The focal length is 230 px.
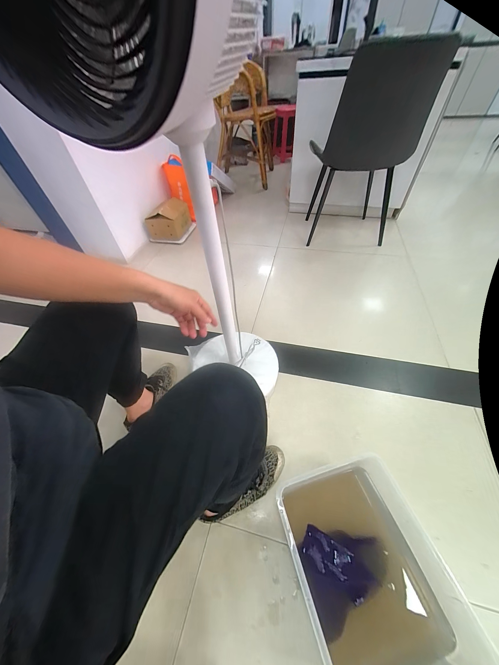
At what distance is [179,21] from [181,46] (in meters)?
0.018

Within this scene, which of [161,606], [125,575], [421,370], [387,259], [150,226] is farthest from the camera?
[150,226]

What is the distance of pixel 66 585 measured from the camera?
0.237 m

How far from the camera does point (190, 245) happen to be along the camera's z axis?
1.653 m

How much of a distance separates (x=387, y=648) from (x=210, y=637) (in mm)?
388

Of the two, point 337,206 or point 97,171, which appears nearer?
point 97,171

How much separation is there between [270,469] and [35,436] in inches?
22.39

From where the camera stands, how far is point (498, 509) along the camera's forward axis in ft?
2.012

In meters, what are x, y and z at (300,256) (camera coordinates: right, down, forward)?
(0.321, -0.478, 1.435)

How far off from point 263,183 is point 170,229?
1136mm

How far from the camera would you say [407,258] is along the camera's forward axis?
51.46 inches

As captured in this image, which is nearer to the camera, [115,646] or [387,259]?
[115,646]

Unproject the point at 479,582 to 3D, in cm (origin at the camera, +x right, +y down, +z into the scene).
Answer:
(53.5, 58.2, 52.8)

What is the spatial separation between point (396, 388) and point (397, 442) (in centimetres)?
19.5

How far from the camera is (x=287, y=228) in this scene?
164.3 centimetres

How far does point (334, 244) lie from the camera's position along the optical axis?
1.489 meters

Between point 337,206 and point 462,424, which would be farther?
point 337,206

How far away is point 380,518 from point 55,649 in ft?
2.279

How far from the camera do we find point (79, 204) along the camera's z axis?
4.179 ft

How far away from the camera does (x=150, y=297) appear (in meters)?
0.432

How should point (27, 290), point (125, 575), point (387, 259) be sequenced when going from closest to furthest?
point (125, 575)
point (27, 290)
point (387, 259)

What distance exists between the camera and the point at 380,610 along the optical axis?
55.7cm

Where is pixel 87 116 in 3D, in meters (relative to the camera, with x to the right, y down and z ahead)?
(-0.170, -0.227, 0.238)
